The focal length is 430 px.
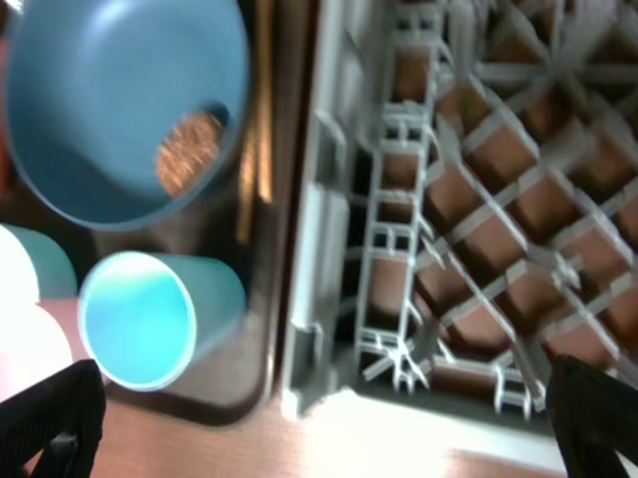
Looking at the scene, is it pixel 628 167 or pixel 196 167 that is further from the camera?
pixel 196 167

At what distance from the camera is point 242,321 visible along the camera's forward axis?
316 millimetres

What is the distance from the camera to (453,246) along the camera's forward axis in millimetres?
264

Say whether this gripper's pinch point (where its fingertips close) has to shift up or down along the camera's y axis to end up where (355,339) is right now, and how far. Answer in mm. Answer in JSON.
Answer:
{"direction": "down", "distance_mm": 29}

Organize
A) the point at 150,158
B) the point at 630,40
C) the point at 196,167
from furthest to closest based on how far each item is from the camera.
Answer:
the point at 150,158 > the point at 196,167 > the point at 630,40

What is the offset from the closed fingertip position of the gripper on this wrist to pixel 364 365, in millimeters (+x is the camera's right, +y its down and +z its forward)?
(28, 47, 183)

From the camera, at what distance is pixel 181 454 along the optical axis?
0.34 m

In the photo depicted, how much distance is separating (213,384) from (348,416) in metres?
0.11

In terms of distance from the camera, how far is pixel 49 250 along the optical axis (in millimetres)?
346

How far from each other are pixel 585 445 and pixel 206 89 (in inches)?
12.26

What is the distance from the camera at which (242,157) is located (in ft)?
1.02

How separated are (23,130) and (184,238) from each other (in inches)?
5.67

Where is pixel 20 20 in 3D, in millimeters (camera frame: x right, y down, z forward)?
(-216, -159, 313)

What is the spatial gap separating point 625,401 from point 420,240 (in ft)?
0.65

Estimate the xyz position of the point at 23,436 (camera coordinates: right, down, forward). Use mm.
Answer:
(-47, 31, 69)

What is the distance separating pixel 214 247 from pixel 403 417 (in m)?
0.17

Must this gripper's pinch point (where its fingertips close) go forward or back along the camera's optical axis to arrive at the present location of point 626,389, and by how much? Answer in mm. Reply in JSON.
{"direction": "back", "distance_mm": 20}

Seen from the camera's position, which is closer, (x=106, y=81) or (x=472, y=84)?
(x=472, y=84)

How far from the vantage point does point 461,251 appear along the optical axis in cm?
26.3

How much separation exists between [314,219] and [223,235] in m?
0.14

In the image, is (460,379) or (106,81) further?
(106,81)

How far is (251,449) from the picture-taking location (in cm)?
31.7

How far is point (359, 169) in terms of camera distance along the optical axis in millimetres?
248

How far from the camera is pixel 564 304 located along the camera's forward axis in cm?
24.5

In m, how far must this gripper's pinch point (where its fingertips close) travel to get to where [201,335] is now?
0.16

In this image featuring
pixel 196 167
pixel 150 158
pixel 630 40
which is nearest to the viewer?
pixel 630 40

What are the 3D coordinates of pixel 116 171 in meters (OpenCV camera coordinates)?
(-0.161, -0.054, 0.346)
